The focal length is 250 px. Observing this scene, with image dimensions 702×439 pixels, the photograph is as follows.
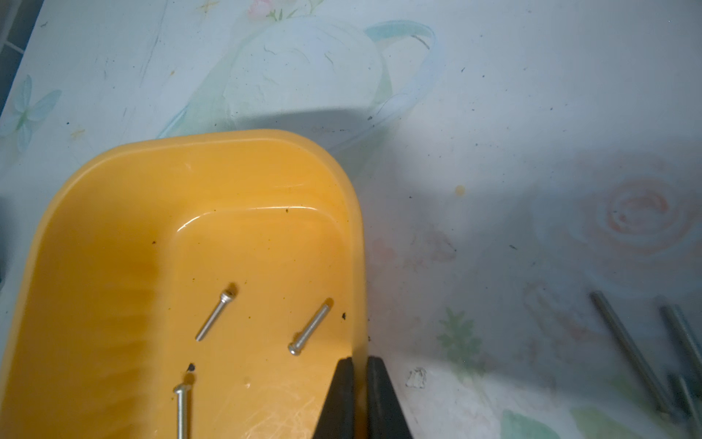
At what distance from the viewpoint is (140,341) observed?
0.156 m

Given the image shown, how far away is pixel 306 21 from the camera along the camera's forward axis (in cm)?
21.7

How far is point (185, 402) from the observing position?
152 mm

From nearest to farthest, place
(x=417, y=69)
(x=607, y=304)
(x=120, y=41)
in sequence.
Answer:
1. (x=607, y=304)
2. (x=417, y=69)
3. (x=120, y=41)

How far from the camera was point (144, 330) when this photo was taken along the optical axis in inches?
6.23

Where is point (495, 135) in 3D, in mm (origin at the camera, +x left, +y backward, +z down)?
(-89, -155, -54)

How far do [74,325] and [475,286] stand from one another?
219 millimetres

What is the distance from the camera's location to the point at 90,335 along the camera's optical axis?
0.136 meters

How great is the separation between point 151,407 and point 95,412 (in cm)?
2.7

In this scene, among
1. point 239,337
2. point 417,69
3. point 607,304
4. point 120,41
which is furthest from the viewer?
point 120,41

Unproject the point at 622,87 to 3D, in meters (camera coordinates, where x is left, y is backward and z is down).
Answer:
(-0.154, -0.142, -0.075)

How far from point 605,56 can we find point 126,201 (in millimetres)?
294

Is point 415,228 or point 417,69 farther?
point 417,69

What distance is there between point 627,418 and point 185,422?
236mm

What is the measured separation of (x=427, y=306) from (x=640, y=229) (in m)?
0.114

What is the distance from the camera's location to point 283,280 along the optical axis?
15.8 centimetres

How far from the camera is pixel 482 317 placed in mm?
137

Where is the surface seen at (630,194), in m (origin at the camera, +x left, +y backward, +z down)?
(-0.147, -0.131, -0.017)

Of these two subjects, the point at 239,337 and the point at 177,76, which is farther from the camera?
the point at 177,76

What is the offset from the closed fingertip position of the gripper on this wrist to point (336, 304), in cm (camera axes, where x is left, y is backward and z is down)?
(1.1, -5.4, -0.7)

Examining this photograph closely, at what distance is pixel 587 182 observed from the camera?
137 mm

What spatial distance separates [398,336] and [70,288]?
17.9 cm

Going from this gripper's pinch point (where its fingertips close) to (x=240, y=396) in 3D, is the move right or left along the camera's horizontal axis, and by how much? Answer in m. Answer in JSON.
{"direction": "left", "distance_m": 0.069}

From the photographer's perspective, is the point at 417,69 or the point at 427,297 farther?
the point at 417,69

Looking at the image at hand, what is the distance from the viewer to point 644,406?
0.373 ft

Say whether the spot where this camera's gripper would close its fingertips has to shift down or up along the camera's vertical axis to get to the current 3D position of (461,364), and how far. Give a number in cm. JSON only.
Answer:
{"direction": "down", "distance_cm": 2.0}

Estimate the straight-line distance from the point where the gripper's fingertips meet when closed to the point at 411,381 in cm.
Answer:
6.3
